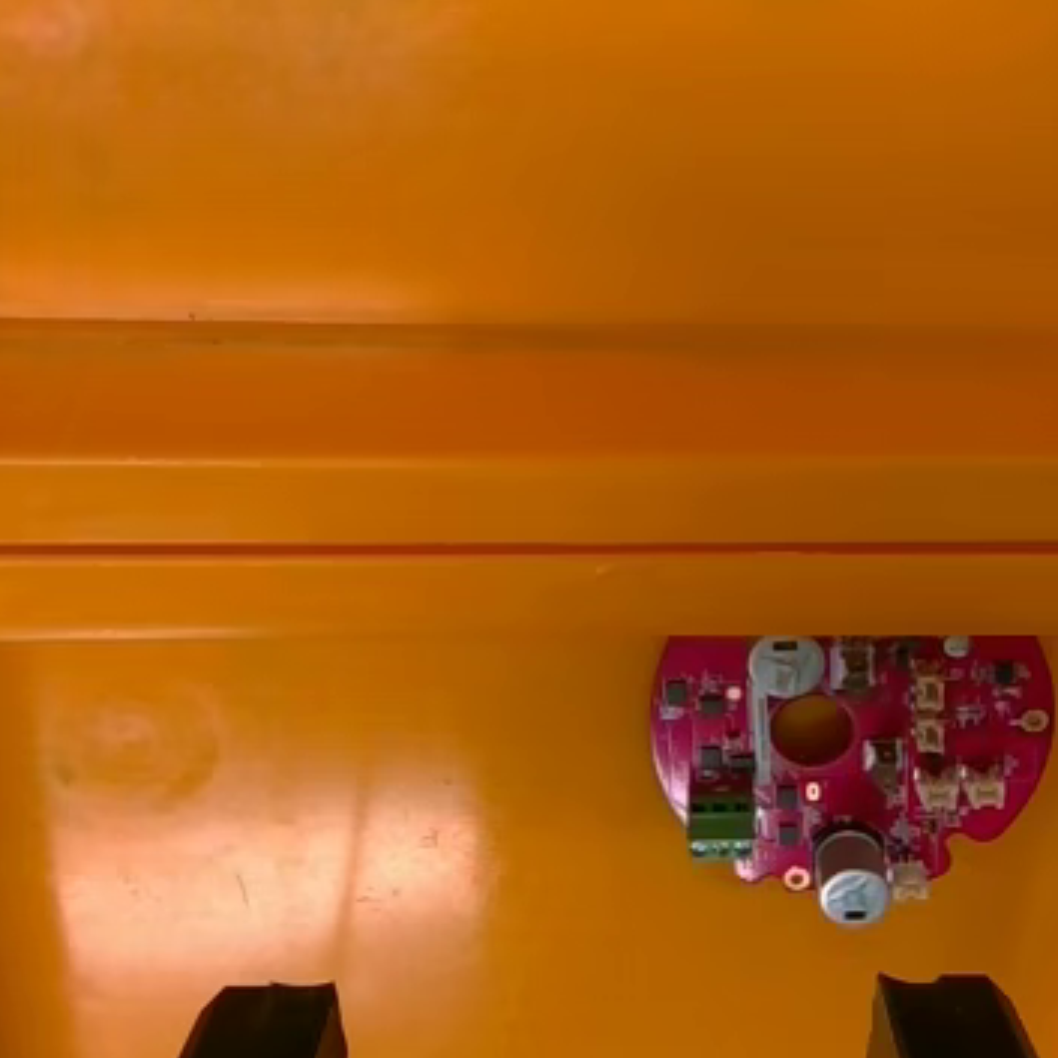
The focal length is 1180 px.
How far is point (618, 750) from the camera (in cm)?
27.8
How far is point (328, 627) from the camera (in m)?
0.190
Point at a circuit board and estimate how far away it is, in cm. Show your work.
Pixel: (921, 747)
Endpoints: (657, 767), (1041, 767)
Size in pixels = 1041 − 657 = 384 px
True size ≈ 8.9 cm
Distance = focal length × true size ÷ size in pixels = 1180 × 8.9 ÷ 384 = 27.3 cm
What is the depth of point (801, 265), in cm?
24.1
